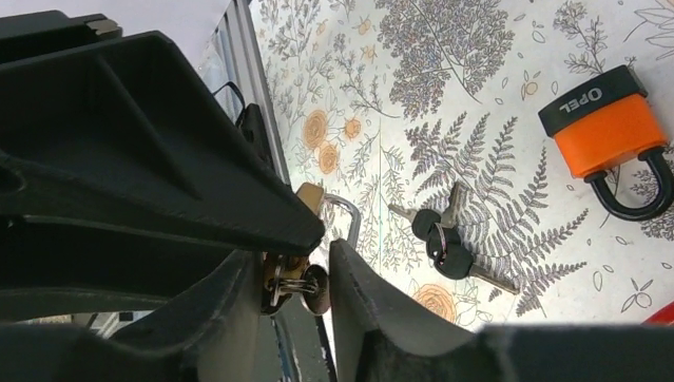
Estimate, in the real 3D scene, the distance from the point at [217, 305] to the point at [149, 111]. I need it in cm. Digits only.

7

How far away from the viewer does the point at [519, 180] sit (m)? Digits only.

0.29

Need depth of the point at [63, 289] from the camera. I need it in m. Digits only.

0.12

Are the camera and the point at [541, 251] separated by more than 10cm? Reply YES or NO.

YES

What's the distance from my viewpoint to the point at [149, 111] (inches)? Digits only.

5

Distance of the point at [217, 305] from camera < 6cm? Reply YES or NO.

NO

